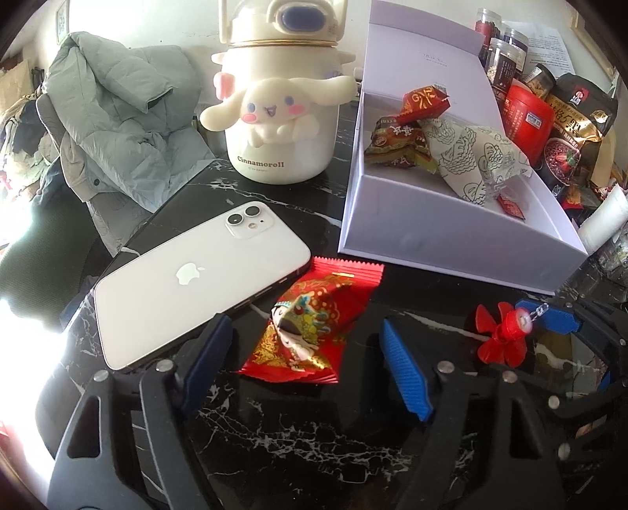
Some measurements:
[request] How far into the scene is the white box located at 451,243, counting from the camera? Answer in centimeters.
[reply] Estimated at 13.1 cm.
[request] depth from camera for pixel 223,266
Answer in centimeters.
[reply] It's 13.9 cm away.
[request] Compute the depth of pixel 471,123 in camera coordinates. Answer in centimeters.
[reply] 23.9 cm or so.
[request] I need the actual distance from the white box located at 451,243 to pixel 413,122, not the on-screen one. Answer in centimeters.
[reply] 13.3 cm or so.
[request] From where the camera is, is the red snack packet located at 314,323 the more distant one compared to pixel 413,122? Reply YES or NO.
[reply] NO
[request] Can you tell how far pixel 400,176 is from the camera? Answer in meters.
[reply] 0.220 m or so.
